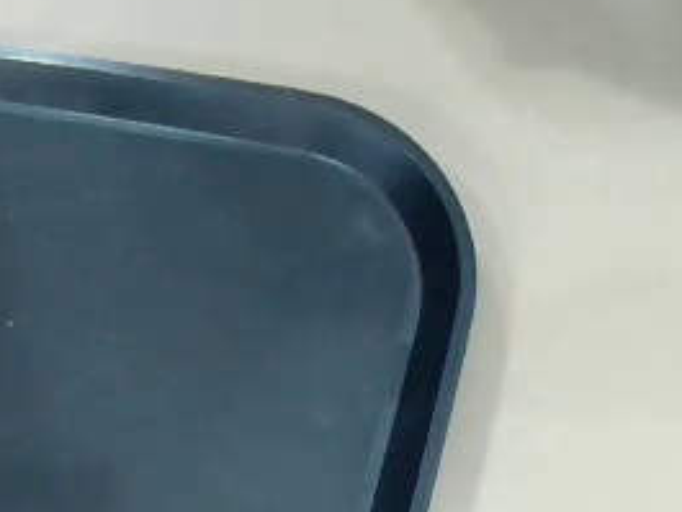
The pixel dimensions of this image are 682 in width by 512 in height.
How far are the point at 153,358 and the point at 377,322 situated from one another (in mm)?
63

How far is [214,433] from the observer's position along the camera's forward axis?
244 mm

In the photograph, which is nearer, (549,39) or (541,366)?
(541,366)

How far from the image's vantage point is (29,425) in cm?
24.7

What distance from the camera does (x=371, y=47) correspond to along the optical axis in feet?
0.976

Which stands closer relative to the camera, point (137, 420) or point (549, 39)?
point (137, 420)

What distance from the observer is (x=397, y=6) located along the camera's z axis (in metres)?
0.304

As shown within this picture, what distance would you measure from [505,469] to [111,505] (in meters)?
0.106

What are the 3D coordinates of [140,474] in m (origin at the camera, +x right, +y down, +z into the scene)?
(-0.054, 0.058, 0.240)

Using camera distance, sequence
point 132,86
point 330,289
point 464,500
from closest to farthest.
point 464,500 → point 330,289 → point 132,86

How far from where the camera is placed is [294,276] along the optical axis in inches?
10.29

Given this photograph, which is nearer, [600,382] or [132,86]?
[600,382]

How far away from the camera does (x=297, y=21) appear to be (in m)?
0.303

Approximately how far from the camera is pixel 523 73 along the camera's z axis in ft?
0.956

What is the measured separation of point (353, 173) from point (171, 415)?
0.288 feet

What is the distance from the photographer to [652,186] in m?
0.274

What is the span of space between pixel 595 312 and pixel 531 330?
0.065 feet

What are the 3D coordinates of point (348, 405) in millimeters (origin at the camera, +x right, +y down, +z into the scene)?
(2, 40, 246)

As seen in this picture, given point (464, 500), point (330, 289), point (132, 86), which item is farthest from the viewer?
point (132, 86)

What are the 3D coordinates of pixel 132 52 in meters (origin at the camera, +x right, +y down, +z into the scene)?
(-0.069, -0.069, 0.301)

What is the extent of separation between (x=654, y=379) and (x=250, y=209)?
125mm

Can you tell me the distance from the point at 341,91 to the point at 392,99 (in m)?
0.016

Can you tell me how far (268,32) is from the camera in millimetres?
302
